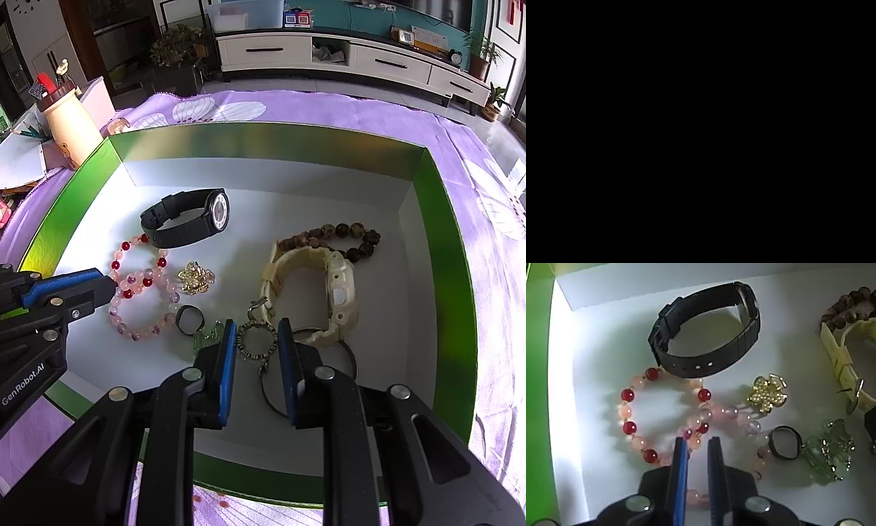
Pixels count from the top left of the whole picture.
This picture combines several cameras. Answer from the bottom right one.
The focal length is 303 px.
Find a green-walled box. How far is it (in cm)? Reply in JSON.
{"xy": [526, 371], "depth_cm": 11.9}
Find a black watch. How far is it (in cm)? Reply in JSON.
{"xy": [706, 335], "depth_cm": 20.2}
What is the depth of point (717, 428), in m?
0.173
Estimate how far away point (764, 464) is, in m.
0.164
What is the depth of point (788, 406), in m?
0.179
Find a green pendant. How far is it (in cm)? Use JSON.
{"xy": [831, 450], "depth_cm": 16.2}
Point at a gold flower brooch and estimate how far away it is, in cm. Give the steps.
Location: (768, 392)
Edges: (751, 407), (783, 380)
Apparent span = √((783 - 751)² + (407 - 380)²) = 42 px
Physical span ≈ 2.5 cm
Distance = focal length · physical span / apparent span = 303 · 2.5 / 42 = 18.0 cm
